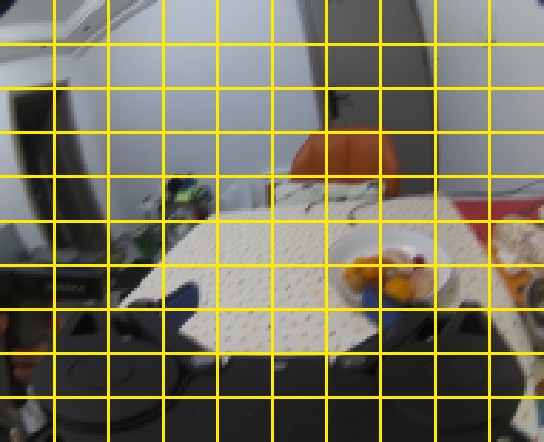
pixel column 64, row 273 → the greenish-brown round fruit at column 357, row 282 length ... 0.35 metres
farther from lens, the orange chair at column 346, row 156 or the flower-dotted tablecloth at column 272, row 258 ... The orange chair
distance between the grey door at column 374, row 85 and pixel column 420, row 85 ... 0.35 metres
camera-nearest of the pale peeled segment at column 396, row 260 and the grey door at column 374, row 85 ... The pale peeled segment
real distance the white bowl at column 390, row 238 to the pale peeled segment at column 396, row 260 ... 0.09 metres
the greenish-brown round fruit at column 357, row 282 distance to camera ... 0.35 metres
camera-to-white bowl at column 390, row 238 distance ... 0.44 metres
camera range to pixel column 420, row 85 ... 1.42 metres
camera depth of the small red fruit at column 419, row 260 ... 0.36 metres
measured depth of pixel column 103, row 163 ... 2.25 metres
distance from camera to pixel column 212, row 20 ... 1.47 metres
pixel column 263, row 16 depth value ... 1.41 metres
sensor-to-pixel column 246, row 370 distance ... 0.05 metres
